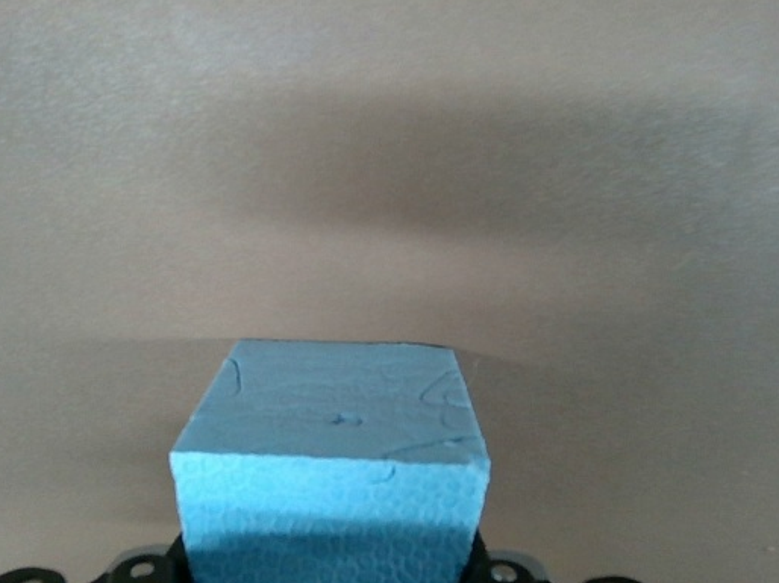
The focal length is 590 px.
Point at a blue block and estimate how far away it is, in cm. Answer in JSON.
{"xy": [331, 465], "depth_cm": 10.9}
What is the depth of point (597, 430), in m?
0.164
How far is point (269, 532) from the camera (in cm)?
11.4
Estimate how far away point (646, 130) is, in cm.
13.9
